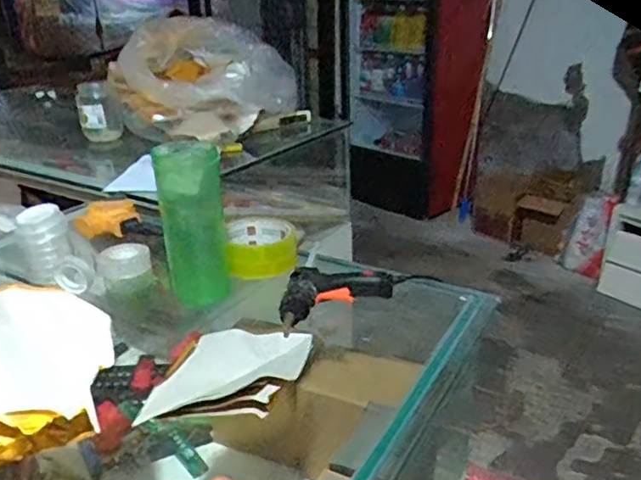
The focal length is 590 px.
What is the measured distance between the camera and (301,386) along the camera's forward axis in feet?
2.073

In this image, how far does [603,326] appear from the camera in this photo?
1.977m

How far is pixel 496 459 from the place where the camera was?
61.11 inches

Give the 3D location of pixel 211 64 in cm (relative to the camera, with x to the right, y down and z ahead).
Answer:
(-23.8, -38.3, 129.3)

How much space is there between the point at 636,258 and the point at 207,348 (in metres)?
1.850

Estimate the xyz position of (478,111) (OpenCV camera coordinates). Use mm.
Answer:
(720, -586, 2689)

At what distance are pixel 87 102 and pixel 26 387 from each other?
82.8 cm

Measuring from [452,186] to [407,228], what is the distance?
43.4 cm

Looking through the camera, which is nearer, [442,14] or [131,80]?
[131,80]

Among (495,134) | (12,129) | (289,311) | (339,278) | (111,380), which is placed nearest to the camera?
(289,311)

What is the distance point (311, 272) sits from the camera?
60.9 cm

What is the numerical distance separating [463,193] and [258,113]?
1.685 meters

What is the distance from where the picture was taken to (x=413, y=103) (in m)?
2.309

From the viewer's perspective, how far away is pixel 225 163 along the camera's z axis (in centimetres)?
114.3

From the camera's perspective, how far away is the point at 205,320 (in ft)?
3.309

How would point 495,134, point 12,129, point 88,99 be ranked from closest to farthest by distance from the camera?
1. point 88,99
2. point 12,129
3. point 495,134

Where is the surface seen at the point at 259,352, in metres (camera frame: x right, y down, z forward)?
(-0.052, 0.096, 0.504)

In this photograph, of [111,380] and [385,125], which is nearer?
[111,380]

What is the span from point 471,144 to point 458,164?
22.1 centimetres

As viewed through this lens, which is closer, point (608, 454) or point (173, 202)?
point (173, 202)

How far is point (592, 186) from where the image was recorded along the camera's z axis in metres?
2.178

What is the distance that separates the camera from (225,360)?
49.9 centimetres

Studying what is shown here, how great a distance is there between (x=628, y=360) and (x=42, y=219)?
1.822m
